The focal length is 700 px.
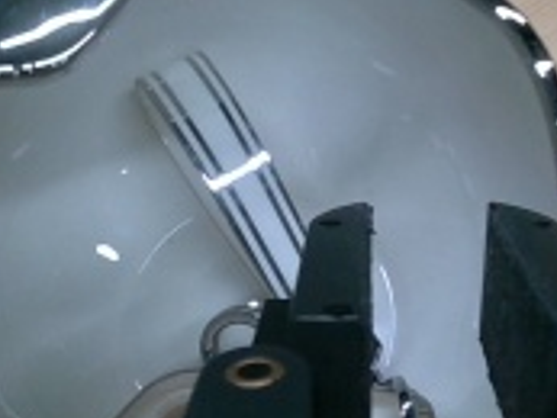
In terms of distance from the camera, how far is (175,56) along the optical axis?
0.552ft

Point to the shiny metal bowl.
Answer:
(1, 210)

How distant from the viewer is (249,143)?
16.6 centimetres

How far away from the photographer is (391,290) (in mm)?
174

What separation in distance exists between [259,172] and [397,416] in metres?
0.065

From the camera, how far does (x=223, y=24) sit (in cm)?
16.1

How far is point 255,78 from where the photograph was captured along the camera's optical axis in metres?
0.169

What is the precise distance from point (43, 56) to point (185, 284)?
9.4 cm

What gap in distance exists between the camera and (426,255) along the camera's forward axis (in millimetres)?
166

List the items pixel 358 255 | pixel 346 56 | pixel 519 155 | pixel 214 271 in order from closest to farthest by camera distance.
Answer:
pixel 358 255 → pixel 519 155 → pixel 346 56 → pixel 214 271

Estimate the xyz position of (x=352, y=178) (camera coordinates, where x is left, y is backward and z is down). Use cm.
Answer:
(-1.9, -17.5, -0.8)

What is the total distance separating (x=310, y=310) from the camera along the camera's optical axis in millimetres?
80

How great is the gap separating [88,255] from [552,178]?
0.108 m

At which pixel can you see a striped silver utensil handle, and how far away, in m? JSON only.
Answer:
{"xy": [226, 162], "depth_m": 0.165}

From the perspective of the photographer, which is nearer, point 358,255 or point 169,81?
point 358,255

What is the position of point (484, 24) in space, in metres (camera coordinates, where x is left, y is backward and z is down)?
(-0.040, -0.134, -0.036)

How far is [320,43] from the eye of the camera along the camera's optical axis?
159 mm

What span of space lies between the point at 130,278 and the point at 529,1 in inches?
6.83

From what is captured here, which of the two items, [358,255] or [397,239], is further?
[397,239]
